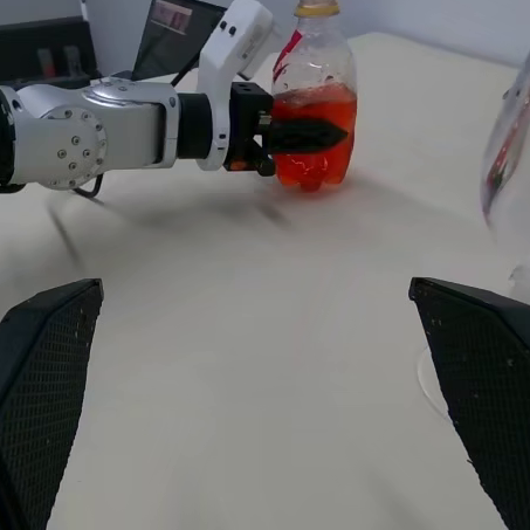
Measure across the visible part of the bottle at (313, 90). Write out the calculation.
Actual size ≈ 6.3 cm
Edge pixels: (272, 90), (356, 90)
Apparent size = 356 − 272 = 84 px
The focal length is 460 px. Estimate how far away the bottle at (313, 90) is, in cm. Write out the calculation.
Distance from the camera = focal length × actual size / apparent size = 460 × 6.3 / 84 = 34.5 cm
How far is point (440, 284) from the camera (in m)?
0.092
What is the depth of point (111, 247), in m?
0.336
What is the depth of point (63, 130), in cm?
27.0
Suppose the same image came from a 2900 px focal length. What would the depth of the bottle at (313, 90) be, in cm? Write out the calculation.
Distance from the camera = focal length × actual size / apparent size = 2900 × 6.3 / 84 = 217.5 cm
